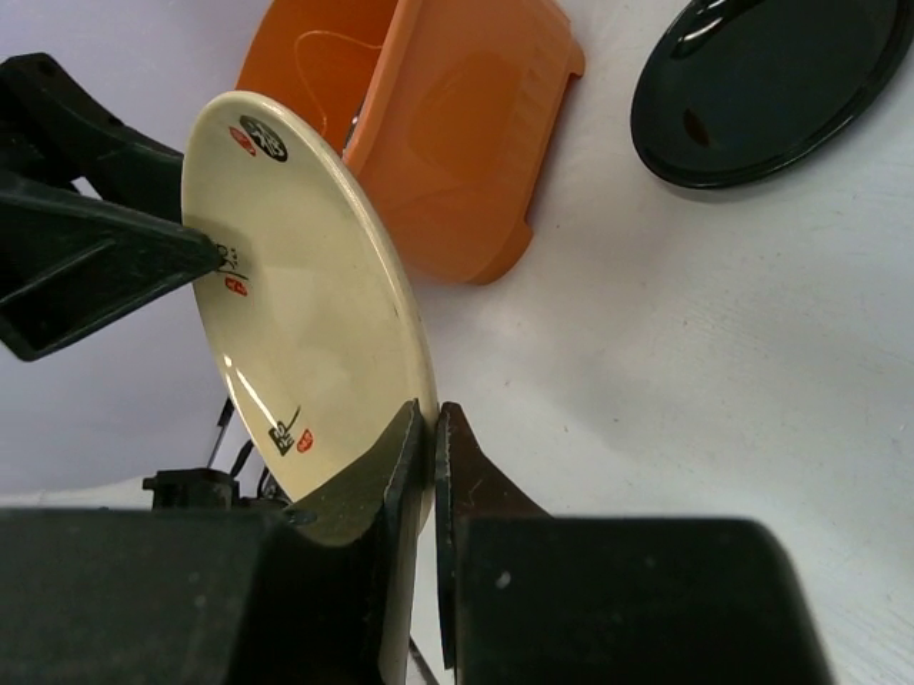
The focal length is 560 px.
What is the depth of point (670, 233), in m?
0.341
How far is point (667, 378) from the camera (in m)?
0.317
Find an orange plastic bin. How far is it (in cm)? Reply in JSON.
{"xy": [452, 84], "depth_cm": 34.8}
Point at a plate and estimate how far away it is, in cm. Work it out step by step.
Location: (750, 82)
Endpoints: (636, 94), (877, 94)
Size in pixels = 877 - 636 = 241 px
Physical size ≈ 13.9 cm
Depth = focal length · physical size / size in pixels = 560 · 13.9 / 241 = 32.3 cm
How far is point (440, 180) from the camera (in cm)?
36.5
